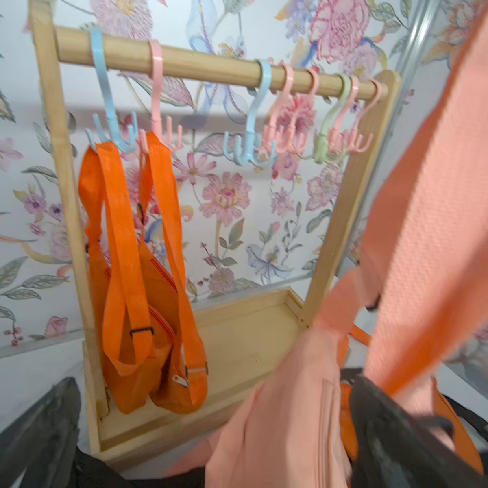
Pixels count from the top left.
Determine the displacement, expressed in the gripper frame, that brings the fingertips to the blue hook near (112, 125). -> Left 116 mm, up 54 mm, forward 266 mm.
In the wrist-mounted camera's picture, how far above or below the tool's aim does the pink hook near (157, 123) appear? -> Up 56 mm.
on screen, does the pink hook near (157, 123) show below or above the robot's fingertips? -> Above.
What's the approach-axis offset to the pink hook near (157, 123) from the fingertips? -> About 283 mm.
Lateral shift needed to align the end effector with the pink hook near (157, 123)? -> Left 69 mm.
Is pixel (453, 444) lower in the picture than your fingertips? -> Yes.
